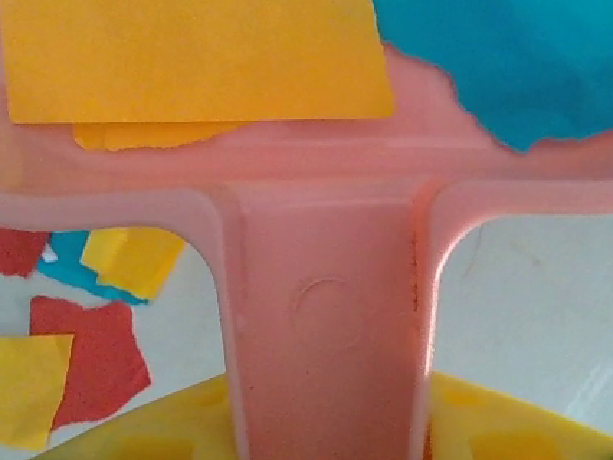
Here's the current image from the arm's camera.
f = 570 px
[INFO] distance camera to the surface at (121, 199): 62 mm.
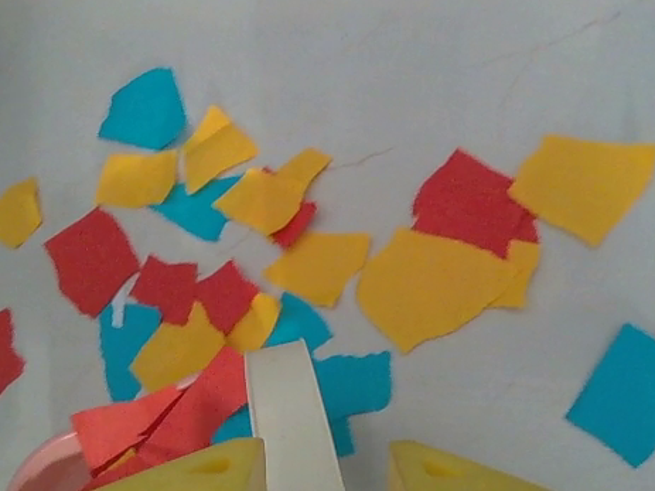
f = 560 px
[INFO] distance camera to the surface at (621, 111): 322 mm.
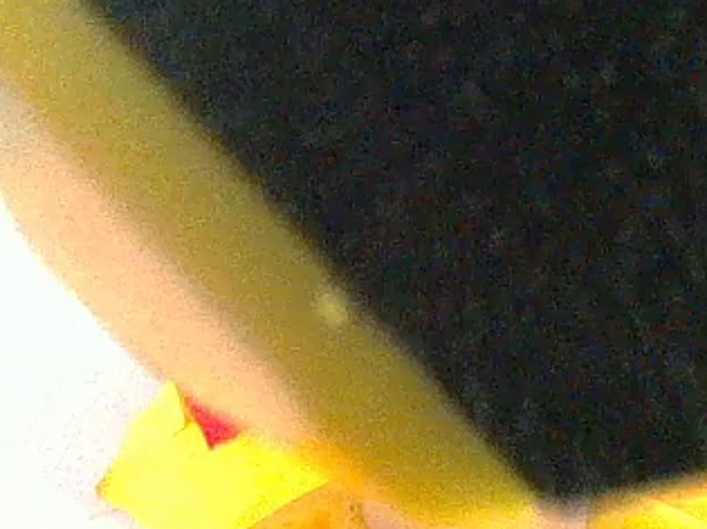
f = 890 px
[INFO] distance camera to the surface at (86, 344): 165 mm.
